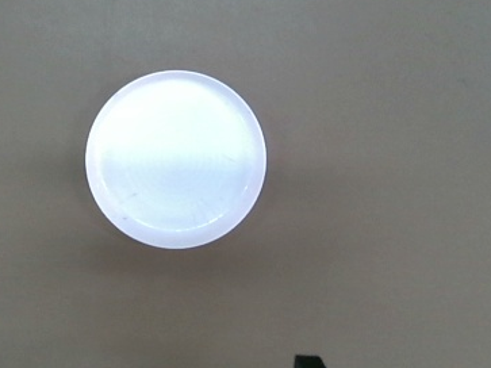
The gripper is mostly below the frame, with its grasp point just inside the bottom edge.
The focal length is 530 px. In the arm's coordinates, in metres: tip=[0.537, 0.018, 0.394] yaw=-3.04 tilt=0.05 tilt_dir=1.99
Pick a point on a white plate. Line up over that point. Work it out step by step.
White plate: at (176, 158)
Where the gripper would land: (158, 171)
Error right in the image ≈ 0.018 m
Error up in the image ≈ 0.013 m
Image right, in the arm's axes = (cos(yaw), sin(yaw)) = (cos(-3.04), sin(-3.04)) = (-0.995, -0.101)
Image up, in the arm's axes = (-sin(yaw), cos(yaw)) = (0.101, -0.995)
Move = error right * image right + error up * image up = 0.018 * (-0.995, -0.101) + 0.013 * (0.101, -0.995) = (-0.017, -0.015) m
Target = tip + move = (0.537, 0.018) + (-0.017, -0.015) = (0.520, 0.003) m
Length of the move = sqrt((-0.017)^2 + (-0.015)^2) = 0.023 m
Lined up before the move (within 0.02 m)? 0.023 >= 0.02, so no
